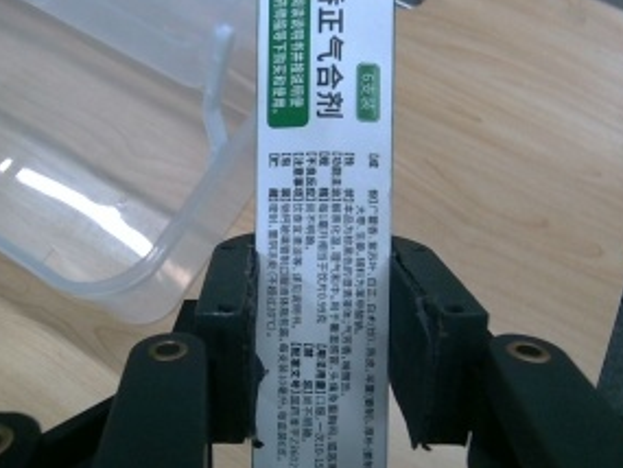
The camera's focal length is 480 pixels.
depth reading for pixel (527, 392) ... 6.3cm
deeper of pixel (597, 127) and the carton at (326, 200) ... Pixel (597, 127)
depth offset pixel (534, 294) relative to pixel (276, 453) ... 24.3cm
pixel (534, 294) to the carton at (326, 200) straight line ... 28.6cm
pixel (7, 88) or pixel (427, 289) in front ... Pixel (427, 289)
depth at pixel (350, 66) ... 9.8cm
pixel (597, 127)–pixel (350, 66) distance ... 37.7cm
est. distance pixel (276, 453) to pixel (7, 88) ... 37.6cm
